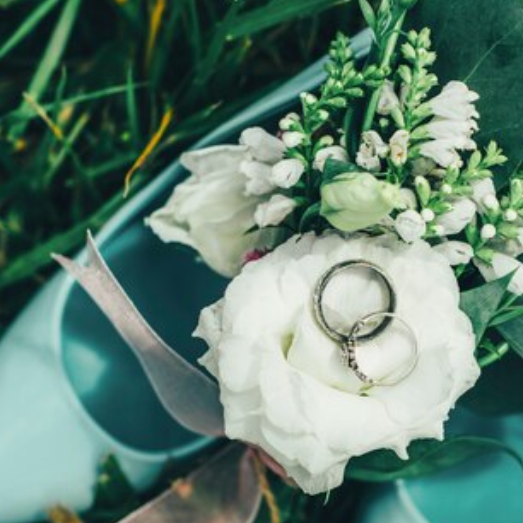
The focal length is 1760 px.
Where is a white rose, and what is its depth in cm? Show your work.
Pixel: (313, 370)
Endpoints: (221, 383), (467, 322)
Size in the image = sqrt((467 - 221)^2 + (383 - 322)^2) = 253 px
Actual size ≈ 6.3 cm
Depth = focal length * actual size / size in the image = 1760 * 6.3 / 253 = 43.8 cm
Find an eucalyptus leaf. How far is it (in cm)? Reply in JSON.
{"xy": [491, 57], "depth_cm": 48.7}
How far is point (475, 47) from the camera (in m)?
0.488
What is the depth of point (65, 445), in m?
0.590
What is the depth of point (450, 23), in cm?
49.1
